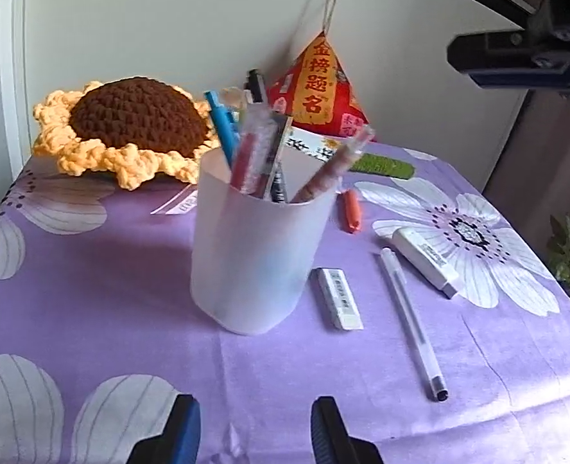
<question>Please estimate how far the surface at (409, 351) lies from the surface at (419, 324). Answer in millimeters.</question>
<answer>26 mm.</answer>
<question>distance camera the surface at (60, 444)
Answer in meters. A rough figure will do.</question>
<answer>0.15 m.</answer>
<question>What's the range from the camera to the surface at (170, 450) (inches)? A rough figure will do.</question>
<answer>3 in.</answer>
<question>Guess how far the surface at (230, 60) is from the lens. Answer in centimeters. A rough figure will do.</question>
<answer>64 cm.</answer>
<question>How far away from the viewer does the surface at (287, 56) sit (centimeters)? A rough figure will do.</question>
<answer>67 cm.</answer>
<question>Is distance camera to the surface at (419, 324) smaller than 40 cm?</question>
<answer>Yes.</answer>
